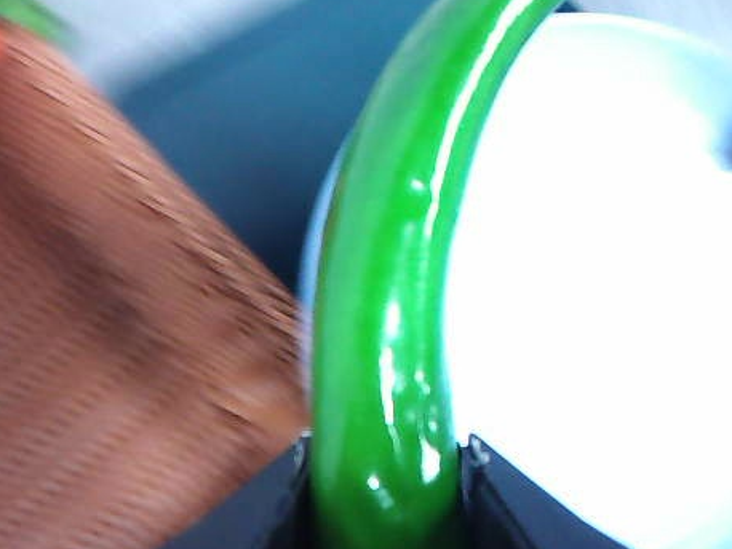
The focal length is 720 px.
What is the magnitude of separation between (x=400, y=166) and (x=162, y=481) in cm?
21.8

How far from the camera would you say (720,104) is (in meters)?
0.26

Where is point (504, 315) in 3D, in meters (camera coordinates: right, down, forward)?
(0.042, 0.012, 0.219)

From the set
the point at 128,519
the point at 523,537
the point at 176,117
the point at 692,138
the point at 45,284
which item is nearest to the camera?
the point at 523,537

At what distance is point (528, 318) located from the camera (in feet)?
0.73

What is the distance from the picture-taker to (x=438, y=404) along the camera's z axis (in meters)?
0.12

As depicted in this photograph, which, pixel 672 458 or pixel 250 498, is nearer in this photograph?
pixel 250 498

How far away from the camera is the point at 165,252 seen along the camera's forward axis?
0.30m

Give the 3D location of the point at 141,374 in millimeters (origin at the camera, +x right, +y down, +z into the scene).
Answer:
(-95, 43, 310)

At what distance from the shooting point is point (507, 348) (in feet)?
0.72

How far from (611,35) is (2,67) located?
0.24 metres

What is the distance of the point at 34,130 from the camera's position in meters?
0.32

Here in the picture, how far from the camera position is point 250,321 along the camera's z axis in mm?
286

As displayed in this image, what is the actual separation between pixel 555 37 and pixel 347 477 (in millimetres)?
176

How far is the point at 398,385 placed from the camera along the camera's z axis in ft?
0.38

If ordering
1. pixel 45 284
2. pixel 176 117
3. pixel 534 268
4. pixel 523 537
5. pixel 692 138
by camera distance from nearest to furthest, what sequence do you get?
pixel 523 537, pixel 534 268, pixel 692 138, pixel 45 284, pixel 176 117

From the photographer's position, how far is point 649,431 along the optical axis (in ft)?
0.76

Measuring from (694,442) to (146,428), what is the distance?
0.692 ft

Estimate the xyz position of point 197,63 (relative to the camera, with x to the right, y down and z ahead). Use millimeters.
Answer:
(-86, -109, 384)

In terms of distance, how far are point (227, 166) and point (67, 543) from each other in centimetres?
18.4

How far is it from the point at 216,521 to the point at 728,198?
0.22 m

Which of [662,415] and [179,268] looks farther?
[179,268]
